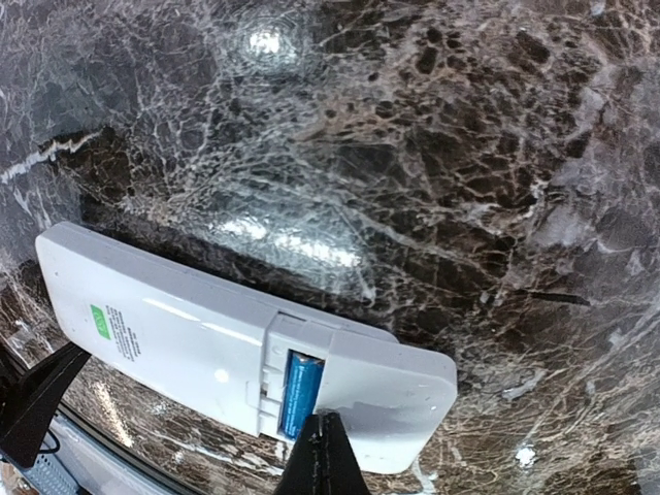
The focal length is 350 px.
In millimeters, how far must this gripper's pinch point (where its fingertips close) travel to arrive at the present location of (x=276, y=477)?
93

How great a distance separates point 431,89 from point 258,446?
0.156 meters

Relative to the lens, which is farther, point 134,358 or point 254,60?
point 134,358

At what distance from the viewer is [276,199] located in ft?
0.288

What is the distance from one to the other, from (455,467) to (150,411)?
0.527ft

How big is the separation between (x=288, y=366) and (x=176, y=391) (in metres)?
0.051

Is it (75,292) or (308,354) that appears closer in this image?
(308,354)

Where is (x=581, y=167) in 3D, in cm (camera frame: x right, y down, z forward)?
(5.6, -1.7, 6.0)

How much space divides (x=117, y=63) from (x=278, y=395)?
0.112 metres

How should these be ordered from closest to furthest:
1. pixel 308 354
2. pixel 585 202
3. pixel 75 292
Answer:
pixel 585 202 < pixel 308 354 < pixel 75 292

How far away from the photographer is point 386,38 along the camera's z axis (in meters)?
0.064

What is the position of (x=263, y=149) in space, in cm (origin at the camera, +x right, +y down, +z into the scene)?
(-1.4, -2.4, 8.3)

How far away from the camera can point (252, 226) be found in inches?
3.68

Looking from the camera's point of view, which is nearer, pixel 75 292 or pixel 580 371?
pixel 580 371

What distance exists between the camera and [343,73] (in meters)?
0.070

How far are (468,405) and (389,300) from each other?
0.151ft

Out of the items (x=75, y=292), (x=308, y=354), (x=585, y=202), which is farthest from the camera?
(x=75, y=292)

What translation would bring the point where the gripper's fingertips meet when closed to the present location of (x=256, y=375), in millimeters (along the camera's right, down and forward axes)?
(-18, -16, 0)

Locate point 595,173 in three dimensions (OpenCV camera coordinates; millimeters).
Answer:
(60, -16, 60)

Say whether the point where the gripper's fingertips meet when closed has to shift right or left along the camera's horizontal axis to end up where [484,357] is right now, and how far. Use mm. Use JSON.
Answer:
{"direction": "right", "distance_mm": 45}

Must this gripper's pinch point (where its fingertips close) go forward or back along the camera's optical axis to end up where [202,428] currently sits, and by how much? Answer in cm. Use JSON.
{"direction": "forward", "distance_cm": 6.2}

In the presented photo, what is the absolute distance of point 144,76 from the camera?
0.277ft

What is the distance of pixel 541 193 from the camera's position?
6.6 centimetres

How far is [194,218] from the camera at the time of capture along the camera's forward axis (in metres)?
0.099

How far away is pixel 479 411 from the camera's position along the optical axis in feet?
0.315

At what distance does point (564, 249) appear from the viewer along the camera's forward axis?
6.9 centimetres
